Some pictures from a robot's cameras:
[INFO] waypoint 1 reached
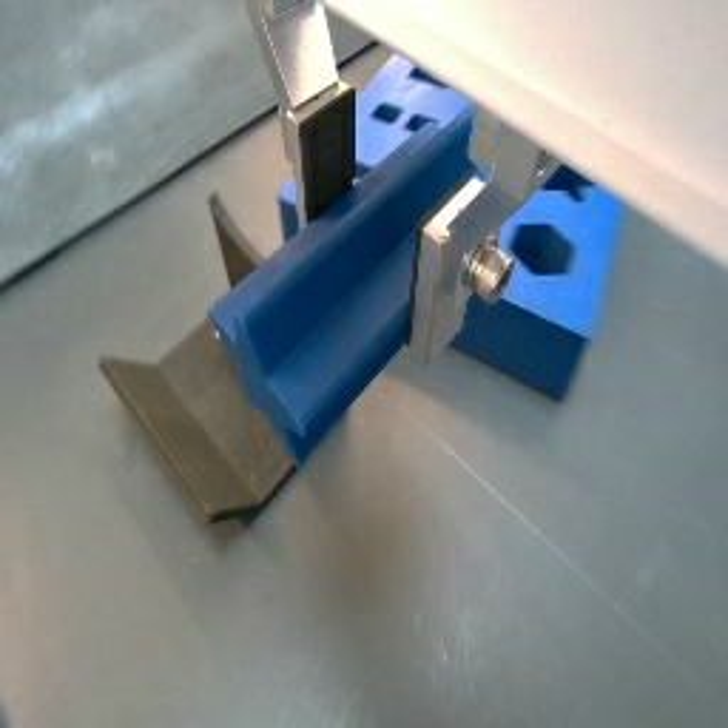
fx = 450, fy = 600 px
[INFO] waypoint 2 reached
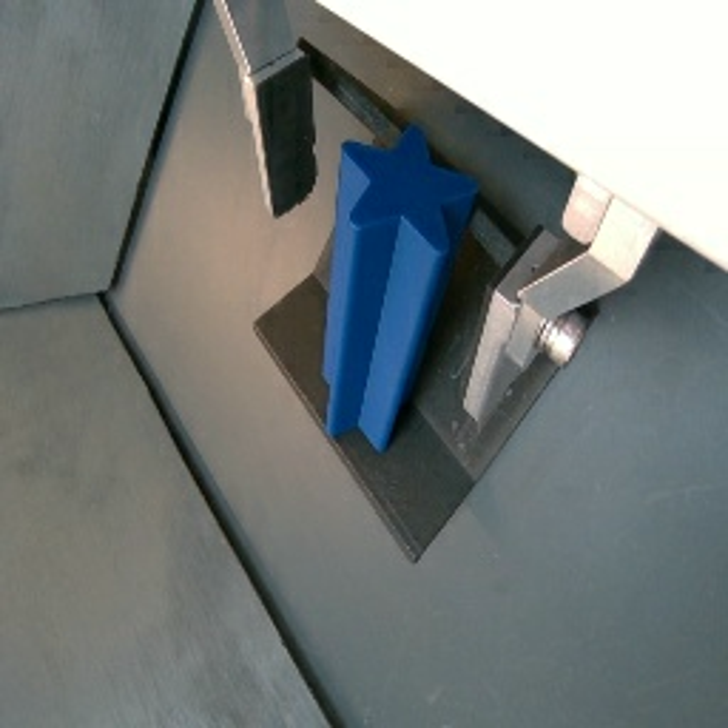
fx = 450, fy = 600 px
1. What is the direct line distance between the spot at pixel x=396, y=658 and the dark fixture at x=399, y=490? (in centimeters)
9.0
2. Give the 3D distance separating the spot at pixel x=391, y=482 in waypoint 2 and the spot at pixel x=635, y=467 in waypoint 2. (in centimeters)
10.0
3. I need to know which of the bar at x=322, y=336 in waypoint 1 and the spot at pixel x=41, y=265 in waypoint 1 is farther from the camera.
spot at pixel x=41, y=265 in waypoint 1
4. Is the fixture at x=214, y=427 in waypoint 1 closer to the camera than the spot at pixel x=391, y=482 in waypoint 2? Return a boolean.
False
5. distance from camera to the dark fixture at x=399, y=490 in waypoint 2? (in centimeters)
20.1
